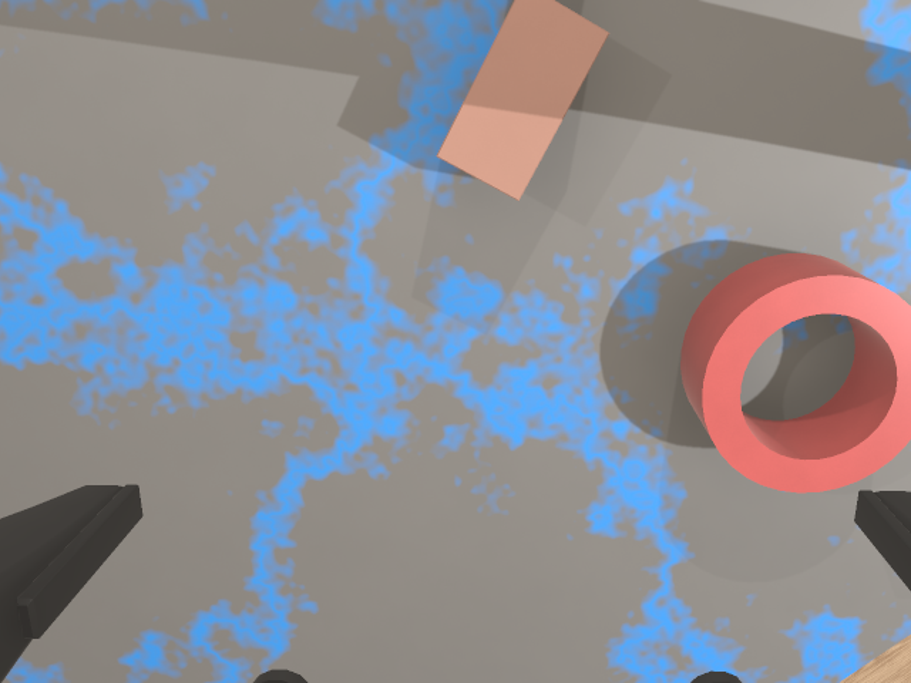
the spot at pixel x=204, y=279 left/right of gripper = left
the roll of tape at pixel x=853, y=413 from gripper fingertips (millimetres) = 352
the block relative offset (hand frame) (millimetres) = right by 8, up by 55 and forward by 252
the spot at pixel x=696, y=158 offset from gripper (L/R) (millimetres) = right by 96
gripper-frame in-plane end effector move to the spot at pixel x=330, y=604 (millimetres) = left by 104 and down by 234
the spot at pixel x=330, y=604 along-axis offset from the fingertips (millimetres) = 307
